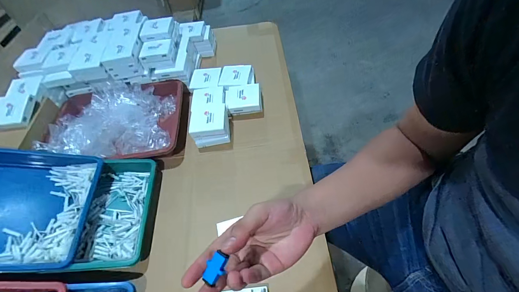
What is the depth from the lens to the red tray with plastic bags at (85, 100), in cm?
70.5
